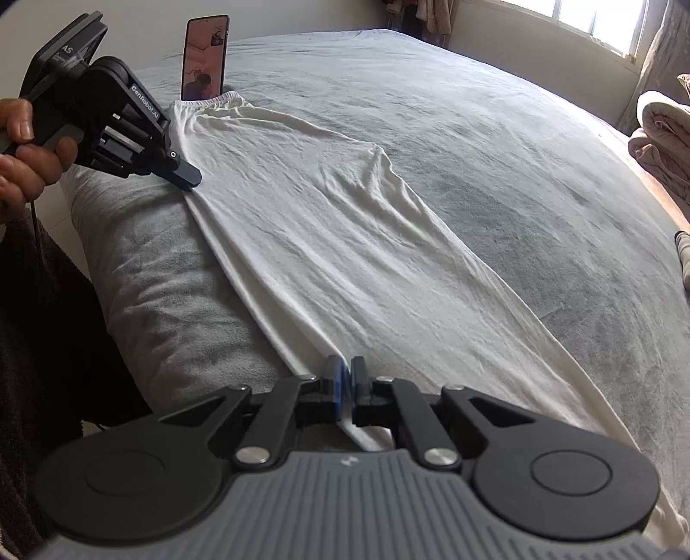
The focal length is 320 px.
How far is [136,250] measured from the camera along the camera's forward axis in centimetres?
20.8

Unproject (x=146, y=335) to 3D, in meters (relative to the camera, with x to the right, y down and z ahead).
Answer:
(-0.125, 0.031, 0.172)

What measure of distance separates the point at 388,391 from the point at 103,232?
0.898ft

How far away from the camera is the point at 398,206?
260 mm

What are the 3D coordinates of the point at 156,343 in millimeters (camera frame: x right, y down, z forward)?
(-115, 35, 168)

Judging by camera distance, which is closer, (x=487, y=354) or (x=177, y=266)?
(x=487, y=354)

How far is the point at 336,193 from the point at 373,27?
275.1 cm

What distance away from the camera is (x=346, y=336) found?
0.582ft

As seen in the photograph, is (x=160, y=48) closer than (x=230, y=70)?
No

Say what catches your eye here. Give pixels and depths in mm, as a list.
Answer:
- phone (205, 62): 400 mm

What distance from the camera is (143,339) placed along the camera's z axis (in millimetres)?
172

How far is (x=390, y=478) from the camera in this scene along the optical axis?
0.05 metres

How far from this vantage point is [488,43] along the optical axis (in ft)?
5.94

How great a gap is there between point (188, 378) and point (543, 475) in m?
0.17

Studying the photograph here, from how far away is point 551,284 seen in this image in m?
0.23

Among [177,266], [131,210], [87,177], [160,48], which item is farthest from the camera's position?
[160,48]

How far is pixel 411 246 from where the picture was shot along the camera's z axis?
0.23m

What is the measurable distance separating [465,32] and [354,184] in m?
2.70
